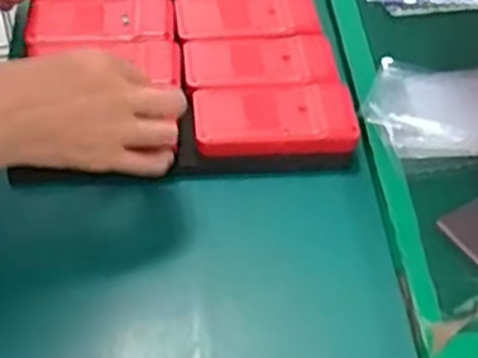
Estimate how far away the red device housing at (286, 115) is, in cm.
57.5
